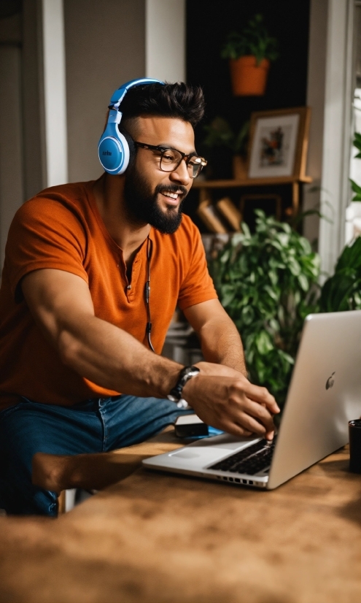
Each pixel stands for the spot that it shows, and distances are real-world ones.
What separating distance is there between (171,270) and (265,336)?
4.37 feet

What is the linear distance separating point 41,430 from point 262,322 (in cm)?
187

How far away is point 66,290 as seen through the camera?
144cm

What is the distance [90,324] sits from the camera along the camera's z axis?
135 centimetres

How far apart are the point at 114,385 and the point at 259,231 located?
2143 millimetres

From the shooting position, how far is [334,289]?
9.65 feet

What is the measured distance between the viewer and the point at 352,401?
48.6 inches

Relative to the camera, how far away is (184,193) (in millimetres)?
1852

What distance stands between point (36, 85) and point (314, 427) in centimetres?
290

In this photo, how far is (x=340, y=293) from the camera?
2.93 m

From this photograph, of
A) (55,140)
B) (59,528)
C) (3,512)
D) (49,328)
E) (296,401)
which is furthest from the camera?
(55,140)

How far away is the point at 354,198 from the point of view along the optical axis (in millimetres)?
2943

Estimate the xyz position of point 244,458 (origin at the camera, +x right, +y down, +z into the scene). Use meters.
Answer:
(0.11, 0.28, 1.12)

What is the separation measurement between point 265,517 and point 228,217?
3.00m

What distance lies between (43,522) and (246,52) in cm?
342

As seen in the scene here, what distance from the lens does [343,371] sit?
112cm

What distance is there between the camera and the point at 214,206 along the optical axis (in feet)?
12.8

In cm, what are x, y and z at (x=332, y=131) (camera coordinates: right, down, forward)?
(84, -93, 344)

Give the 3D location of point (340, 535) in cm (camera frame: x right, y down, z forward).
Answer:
(21, 30, 81)

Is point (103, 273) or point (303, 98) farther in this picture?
point (303, 98)

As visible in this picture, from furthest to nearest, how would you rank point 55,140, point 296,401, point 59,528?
point 55,140 > point 296,401 > point 59,528

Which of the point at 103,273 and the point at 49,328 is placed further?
the point at 103,273

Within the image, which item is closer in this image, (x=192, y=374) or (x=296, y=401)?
(x=296, y=401)
